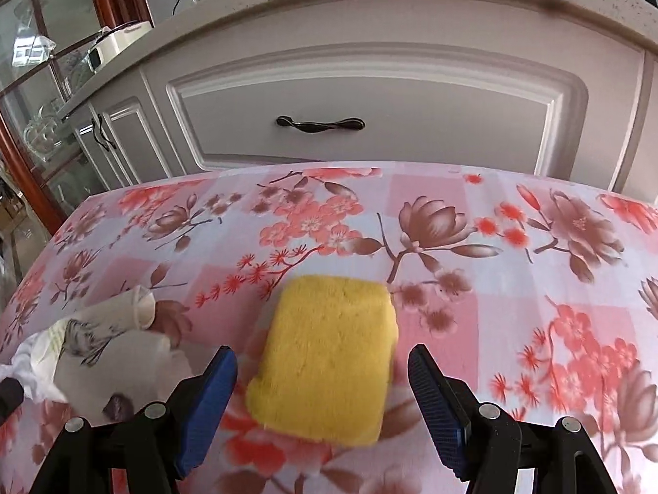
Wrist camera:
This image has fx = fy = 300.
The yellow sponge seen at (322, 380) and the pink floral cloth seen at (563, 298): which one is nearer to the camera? the yellow sponge
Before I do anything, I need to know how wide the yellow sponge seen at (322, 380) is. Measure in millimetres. around 47 millimetres
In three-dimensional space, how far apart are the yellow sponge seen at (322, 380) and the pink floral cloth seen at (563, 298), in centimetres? around 14.1 centimetres
